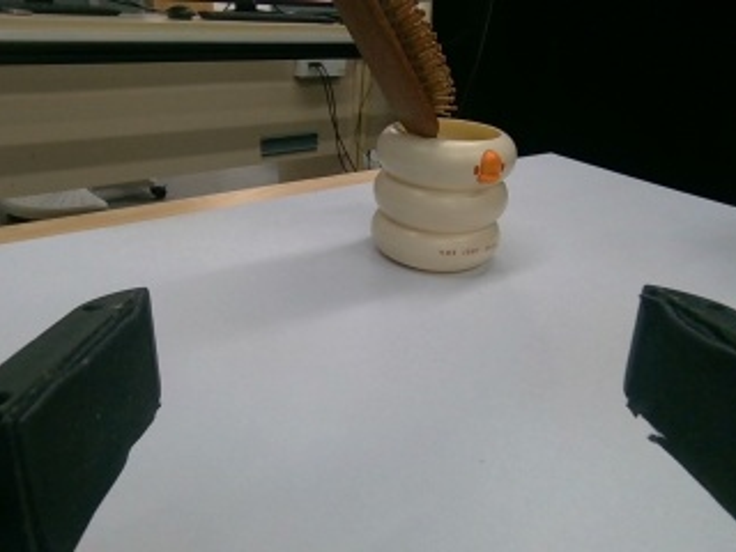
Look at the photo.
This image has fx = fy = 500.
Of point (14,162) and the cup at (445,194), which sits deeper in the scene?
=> point (14,162)
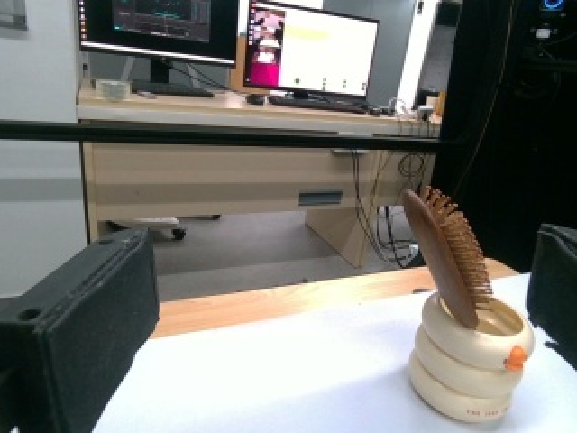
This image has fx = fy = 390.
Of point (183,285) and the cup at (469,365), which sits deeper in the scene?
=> point (183,285)
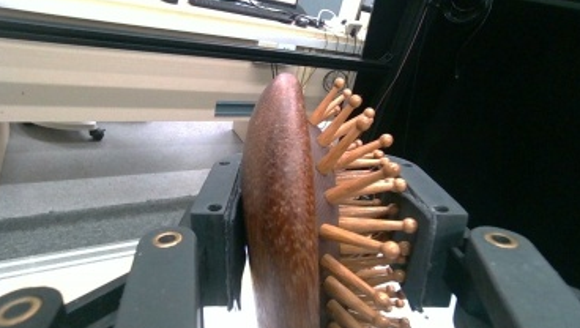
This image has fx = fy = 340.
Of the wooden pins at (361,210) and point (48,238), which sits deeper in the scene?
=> point (48,238)
